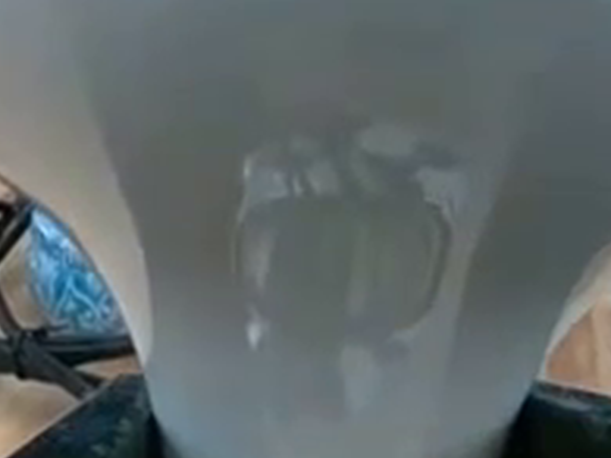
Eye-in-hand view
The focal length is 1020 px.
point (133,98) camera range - 2.4 inches
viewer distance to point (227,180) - 2.5 inches
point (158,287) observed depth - 3.0 inches
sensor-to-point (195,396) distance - 3.3 inches
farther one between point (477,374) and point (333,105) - Point (477,374)
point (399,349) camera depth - 3.0 inches
